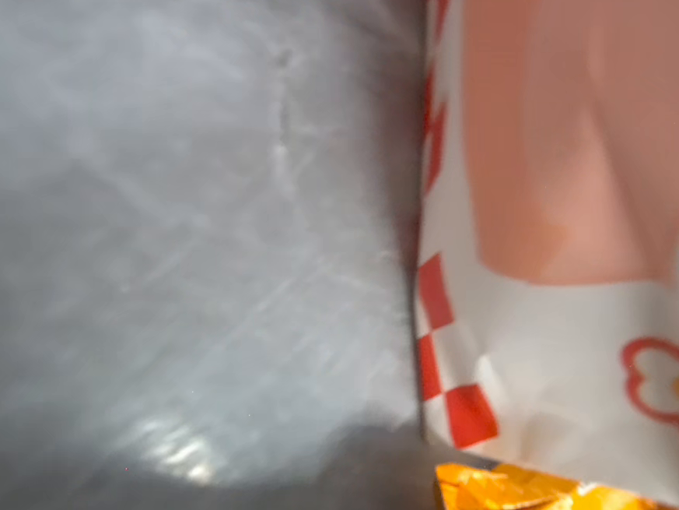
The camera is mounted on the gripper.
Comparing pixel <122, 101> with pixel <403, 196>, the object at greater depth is pixel <403, 196>.
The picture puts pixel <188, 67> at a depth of 7.2 cm.
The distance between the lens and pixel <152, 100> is 7.0 cm.
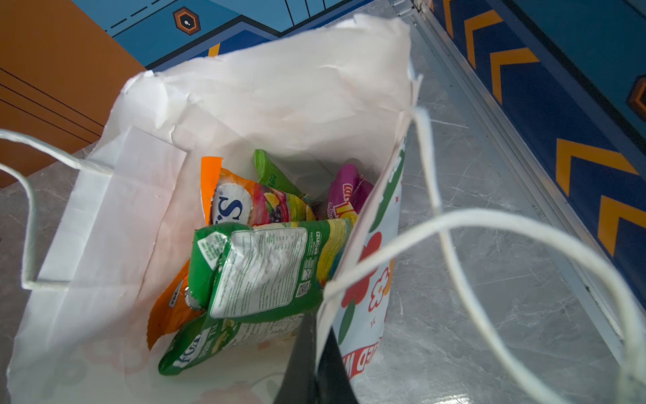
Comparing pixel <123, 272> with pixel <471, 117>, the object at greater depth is pixel <471, 117>.
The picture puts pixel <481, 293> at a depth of 28.2 cm.
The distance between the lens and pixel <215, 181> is 15.6 cm.
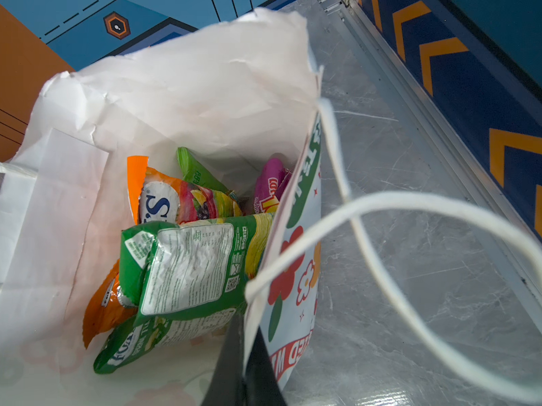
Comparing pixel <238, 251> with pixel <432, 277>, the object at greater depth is pixel <432, 277>.
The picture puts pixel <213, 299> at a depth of 16.1 cm.
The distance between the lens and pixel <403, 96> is 40.4 cm.
